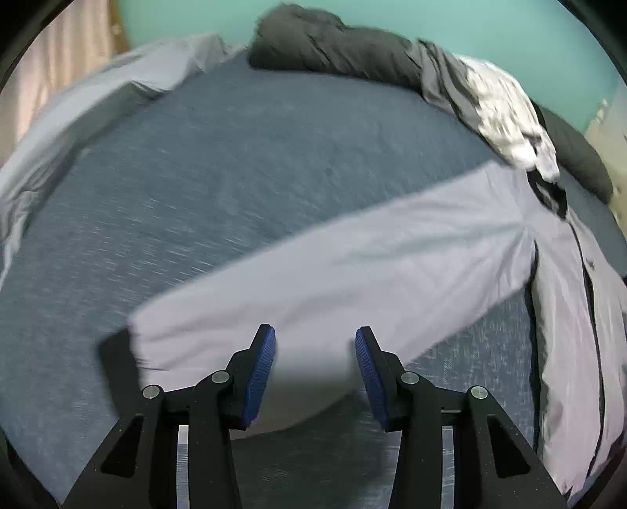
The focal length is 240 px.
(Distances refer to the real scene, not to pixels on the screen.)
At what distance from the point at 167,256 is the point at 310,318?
15.2cm

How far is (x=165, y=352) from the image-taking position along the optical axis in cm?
15.5

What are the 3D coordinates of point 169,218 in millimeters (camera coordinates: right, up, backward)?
(-161, 52, -230)

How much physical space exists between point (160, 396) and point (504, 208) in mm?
425

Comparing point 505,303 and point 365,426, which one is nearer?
point 365,426

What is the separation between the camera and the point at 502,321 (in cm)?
20.5

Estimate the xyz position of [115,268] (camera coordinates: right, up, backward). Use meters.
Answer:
(-0.209, -0.004, -0.190)

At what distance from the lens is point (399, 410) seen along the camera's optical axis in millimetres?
63

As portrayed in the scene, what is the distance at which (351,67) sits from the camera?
526mm

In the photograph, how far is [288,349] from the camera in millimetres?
173

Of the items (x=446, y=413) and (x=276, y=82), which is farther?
(x=276, y=82)

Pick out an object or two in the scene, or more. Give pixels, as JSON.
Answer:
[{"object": "pale grey sheet", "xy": [98, 106]}]

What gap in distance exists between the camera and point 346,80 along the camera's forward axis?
53.9 centimetres

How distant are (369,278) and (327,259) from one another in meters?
0.042

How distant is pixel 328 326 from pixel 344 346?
0.020 metres

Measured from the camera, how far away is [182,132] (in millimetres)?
330

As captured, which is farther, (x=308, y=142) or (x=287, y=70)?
(x=287, y=70)

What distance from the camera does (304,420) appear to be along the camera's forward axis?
0.146 meters
